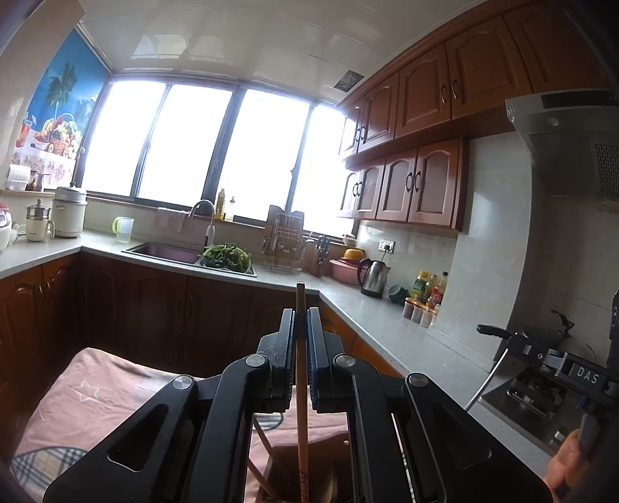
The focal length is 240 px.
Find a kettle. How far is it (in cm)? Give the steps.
Location: (372, 285)
Endpoints: (357, 273), (386, 281)
Apparent size = sqrt((386 - 357)^2 + (281 - 273)^2) = 30 px
Actual size ≈ 19.2 cm
Distance = focal length * actual size / apparent size = 240 * 19.2 / 30 = 153.6 cm
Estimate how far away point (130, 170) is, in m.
1.558
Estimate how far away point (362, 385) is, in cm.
6.1
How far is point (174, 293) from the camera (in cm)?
111.3
